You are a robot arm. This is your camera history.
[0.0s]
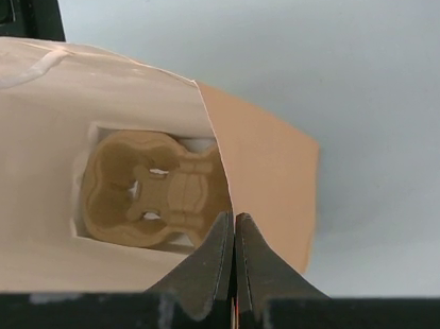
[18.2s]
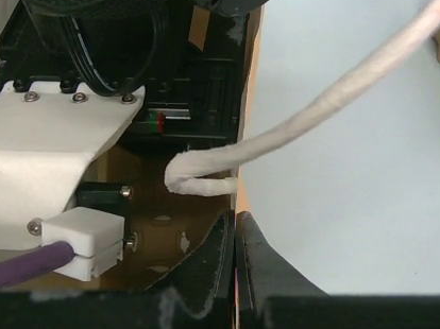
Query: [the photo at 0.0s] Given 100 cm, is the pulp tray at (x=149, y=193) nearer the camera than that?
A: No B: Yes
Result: B
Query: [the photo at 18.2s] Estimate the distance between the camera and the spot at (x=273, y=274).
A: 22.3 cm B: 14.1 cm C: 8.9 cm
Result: C
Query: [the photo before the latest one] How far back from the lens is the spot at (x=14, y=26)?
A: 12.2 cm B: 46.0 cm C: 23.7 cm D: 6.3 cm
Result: B
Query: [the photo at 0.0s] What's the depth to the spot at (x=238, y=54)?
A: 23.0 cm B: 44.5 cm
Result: B
